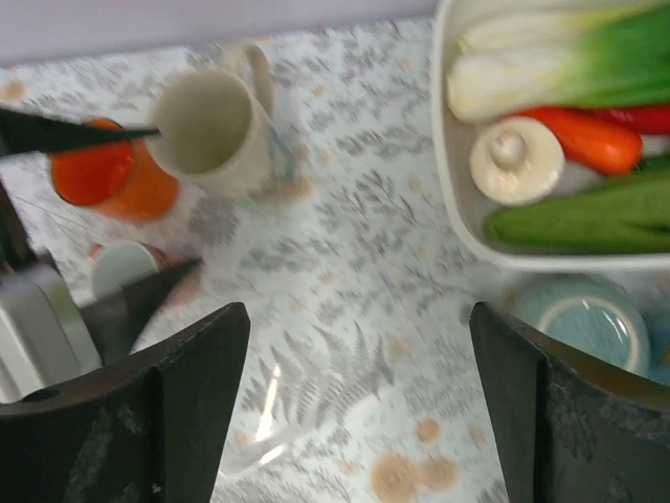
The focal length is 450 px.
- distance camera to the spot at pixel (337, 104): 48.7 cm.
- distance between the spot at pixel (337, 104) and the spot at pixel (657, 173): 31.1 cm.
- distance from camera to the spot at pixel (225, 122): 40.7 cm.
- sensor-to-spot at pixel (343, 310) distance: 45.0 cm.
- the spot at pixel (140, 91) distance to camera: 54.0 cm.
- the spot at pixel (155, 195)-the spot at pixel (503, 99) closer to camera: The spot at pixel (503, 99).
